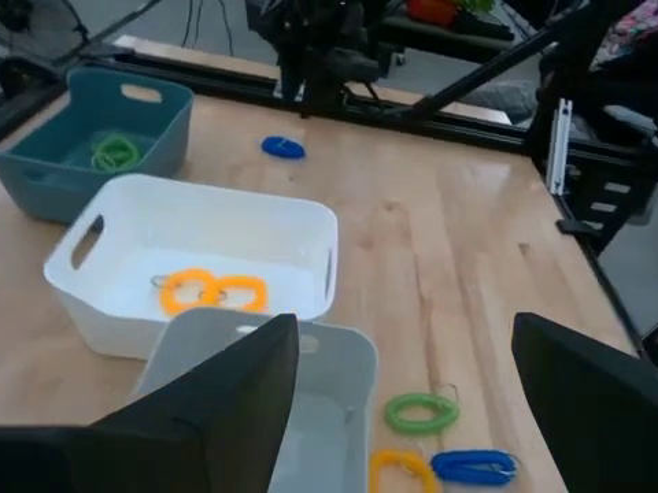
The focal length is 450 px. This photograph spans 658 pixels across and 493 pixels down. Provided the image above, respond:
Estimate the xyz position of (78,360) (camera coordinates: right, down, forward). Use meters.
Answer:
(-0.188, 0.087, 0.346)

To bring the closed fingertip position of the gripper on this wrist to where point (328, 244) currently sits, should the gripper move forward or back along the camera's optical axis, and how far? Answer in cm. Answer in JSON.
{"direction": "forward", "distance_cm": 28.9}

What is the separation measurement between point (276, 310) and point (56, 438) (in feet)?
1.223

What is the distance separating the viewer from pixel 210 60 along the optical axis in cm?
79.8

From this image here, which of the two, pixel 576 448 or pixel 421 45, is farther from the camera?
pixel 421 45

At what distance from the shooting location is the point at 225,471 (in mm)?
67

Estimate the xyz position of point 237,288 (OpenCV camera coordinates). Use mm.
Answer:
(-84, 39, 417)

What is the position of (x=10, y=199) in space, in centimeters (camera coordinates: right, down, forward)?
(-32.0, -4.7, 46.7)

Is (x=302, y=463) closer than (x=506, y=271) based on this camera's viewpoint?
Yes

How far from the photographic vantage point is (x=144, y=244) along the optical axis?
0.432 metres

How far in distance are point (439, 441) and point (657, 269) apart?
2.258 m

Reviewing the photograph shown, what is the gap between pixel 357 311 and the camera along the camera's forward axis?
425mm

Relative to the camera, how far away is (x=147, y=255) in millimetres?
432

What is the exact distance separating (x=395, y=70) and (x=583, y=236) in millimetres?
672

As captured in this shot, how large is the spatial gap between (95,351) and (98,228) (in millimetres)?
107

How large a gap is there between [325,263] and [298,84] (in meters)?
0.250

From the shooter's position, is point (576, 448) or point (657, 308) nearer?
point (576, 448)

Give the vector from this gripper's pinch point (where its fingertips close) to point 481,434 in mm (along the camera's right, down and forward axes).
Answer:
(105, 131, 237)

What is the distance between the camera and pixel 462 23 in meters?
1.015

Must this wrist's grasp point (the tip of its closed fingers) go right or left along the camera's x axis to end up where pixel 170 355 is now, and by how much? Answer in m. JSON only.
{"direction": "left", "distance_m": 0.120}

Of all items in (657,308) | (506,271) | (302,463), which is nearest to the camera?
(302,463)

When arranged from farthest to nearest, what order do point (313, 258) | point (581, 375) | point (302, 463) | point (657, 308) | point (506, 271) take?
point (657, 308), point (506, 271), point (313, 258), point (302, 463), point (581, 375)

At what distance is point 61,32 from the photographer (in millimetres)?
2203

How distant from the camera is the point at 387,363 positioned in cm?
38.4

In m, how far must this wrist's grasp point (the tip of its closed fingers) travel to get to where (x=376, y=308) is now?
0.325

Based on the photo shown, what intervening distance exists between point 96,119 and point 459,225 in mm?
466

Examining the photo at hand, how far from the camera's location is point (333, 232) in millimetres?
381
